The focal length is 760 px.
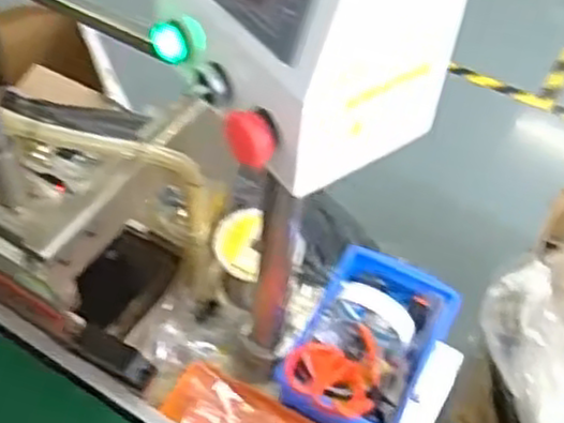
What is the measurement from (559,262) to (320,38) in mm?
829

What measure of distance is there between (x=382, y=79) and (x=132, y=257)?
693 millimetres

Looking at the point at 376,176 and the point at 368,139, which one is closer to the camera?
the point at 368,139

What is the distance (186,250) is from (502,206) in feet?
4.474

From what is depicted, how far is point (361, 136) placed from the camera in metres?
0.501

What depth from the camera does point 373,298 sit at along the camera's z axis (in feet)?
2.732

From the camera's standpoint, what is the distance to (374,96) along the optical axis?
48.3 centimetres

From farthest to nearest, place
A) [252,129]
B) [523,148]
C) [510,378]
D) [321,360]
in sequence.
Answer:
[523,148] > [510,378] > [321,360] > [252,129]

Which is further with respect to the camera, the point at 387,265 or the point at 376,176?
the point at 376,176

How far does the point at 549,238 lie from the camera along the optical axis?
117.6cm

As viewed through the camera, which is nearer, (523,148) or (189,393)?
(189,393)

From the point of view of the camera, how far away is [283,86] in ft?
1.494

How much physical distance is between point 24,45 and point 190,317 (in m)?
1.274

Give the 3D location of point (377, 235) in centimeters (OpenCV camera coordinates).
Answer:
(27.2, 6.4, 219.3)

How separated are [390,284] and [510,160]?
1304 millimetres

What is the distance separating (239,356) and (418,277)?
0.720ft

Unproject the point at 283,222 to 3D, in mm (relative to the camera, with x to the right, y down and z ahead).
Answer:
(1, 9, 692)

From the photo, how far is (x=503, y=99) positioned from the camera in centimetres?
214.6

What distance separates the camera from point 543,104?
2.088m

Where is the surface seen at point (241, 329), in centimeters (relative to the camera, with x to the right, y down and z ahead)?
(-4.5, 12.9, 84.7)

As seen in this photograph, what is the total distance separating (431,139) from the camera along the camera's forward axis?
7.156 feet

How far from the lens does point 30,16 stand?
6.098 ft

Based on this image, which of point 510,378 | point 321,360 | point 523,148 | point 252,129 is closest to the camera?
point 252,129
